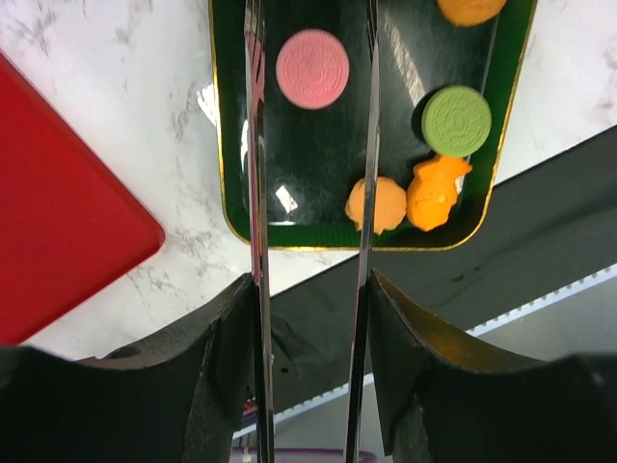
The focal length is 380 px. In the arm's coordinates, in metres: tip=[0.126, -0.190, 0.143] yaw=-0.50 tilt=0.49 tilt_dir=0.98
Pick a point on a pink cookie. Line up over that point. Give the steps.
Pink cookie: at (311, 62)
Going straight down, the gripper lands at: (302, 189)
Error right in the picture: about 0.006 m
Error up in the picture: about 0.083 m
Picture right, in the arm's axes = (cos(yaw), sin(yaw)) = (cos(-0.50), sin(-0.50)) = (0.878, -0.479)
Picture up, in the arm's axes = (-sin(yaw), cos(yaw)) = (0.479, 0.878)
Move = error right * picture right + error up * picture up = 0.006 * (0.878, -0.479) + 0.083 * (0.479, 0.878) = (0.045, 0.070) m
New position = tip + move = (0.126, -0.190) + (0.045, 0.070) = (0.171, -0.120) m
Distance to move = sqrt(0.045^2 + 0.070^2) = 0.083 m
Lined up before moving (within 0.02 m)? 0.083 >= 0.02, so no
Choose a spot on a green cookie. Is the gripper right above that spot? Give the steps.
Green cookie: at (457, 120)
Going straight down, the gripper lands at: (302, 189)
Error right in the picture: about 0.098 m
Error up in the picture: about 0.049 m
Picture right, in the arm's axes = (cos(yaw), sin(yaw)) = (cos(-0.50), sin(-0.50)) = (0.878, -0.479)
Picture up, in the arm's axes = (-sin(yaw), cos(yaw)) = (0.479, 0.878)
Move = error right * picture right + error up * picture up = 0.098 * (0.878, -0.479) + 0.049 * (0.479, 0.878) = (0.110, -0.004) m
New position = tip + move = (0.126, -0.190) + (0.110, -0.004) = (0.236, -0.194) m
Distance to move = sqrt(0.110^2 + (-0.004)^2) = 0.110 m
Lined up (within 0.02 m)? 0.110 >= 0.02, so no
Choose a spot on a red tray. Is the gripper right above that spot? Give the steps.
Red tray: at (75, 231)
Going straight down, the gripper lands at: (302, 189)
Error right in the picture: about -0.169 m
Error up in the picture: about -0.029 m
Picture right, in the arm's axes = (cos(yaw), sin(yaw)) = (cos(-0.50), sin(-0.50)) = (0.878, -0.479)
Picture up, in the arm's axes = (-sin(yaw), cos(yaw)) = (0.479, 0.878)
Move = error right * picture right + error up * picture up = -0.169 * (0.878, -0.479) + (-0.029) * (0.479, 0.878) = (-0.162, 0.055) m
New position = tip + move = (0.126, -0.190) + (-0.162, 0.055) = (-0.036, -0.135) m
Distance to move = sqrt((-0.162)^2 + 0.055^2) = 0.171 m
Lined up (within 0.02 m)? 0.171 >= 0.02, so no
